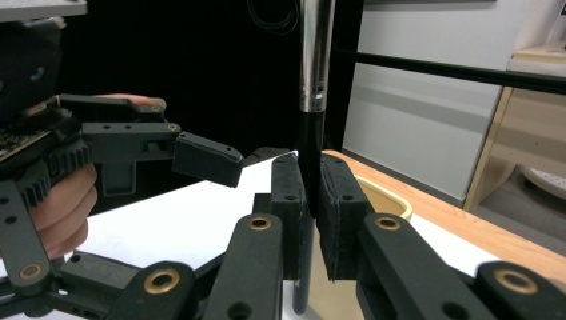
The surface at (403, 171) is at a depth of 1550 millimetres.
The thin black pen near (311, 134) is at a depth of 83 millimetres.
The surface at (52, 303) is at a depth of 96 millimetres.
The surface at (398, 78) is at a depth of 1422 millimetres.
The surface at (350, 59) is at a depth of 1288 millimetres.
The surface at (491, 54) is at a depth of 1083 millimetres.
